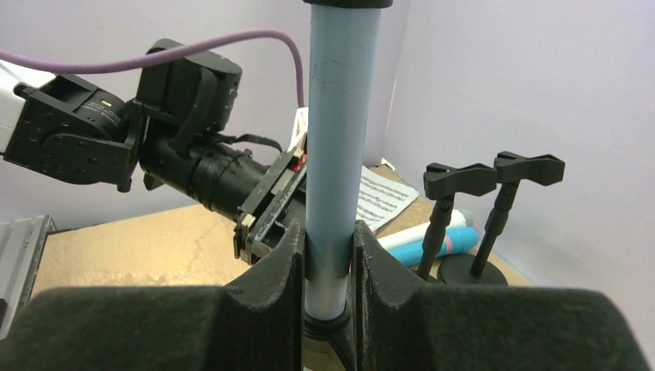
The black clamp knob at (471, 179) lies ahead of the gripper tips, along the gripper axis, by 16.5 centimeters.
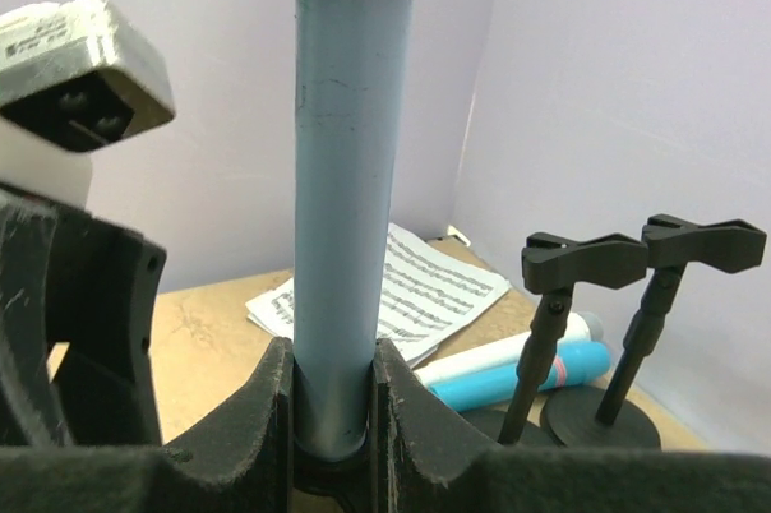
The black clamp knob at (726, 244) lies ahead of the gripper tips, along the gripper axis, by 19.2 centimeters.
